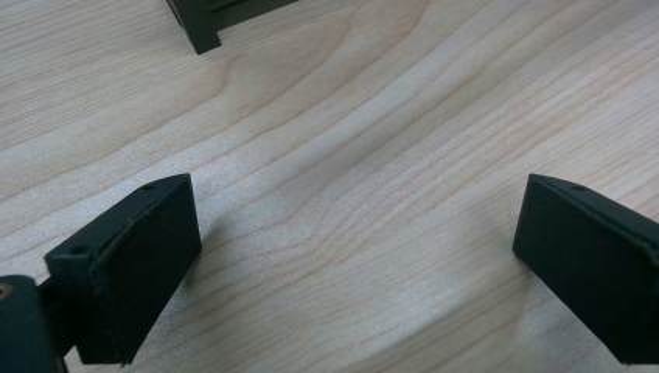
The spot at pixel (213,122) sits 15 centimeters from the camera.
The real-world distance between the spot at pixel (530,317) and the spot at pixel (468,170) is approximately 6 centimeters.
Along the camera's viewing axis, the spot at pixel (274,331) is 12 centimeters out.
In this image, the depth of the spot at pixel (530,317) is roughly 12 centimeters.
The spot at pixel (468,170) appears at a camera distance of 14 centimeters.
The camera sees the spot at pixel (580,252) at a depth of 8 centimeters.
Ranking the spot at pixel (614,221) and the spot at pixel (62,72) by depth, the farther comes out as the spot at pixel (62,72).
